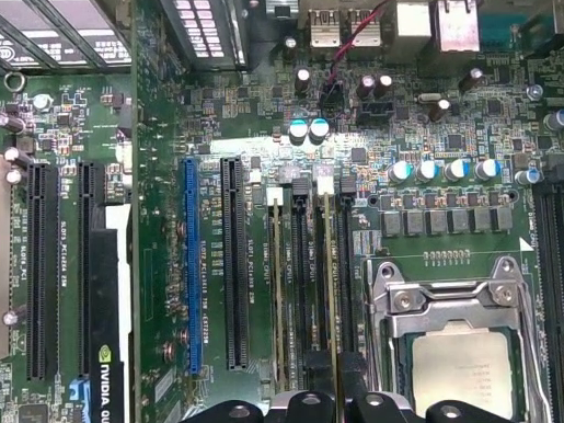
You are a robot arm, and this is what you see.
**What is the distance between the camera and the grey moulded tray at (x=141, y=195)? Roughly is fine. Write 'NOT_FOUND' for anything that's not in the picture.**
NOT_FOUND

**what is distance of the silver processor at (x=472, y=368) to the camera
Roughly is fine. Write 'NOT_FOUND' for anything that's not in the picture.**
~7 inches

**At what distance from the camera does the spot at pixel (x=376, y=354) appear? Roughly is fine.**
~7 inches

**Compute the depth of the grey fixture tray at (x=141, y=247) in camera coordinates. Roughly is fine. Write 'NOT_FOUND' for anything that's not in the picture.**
NOT_FOUND

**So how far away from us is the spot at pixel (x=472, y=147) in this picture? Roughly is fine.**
~8 inches

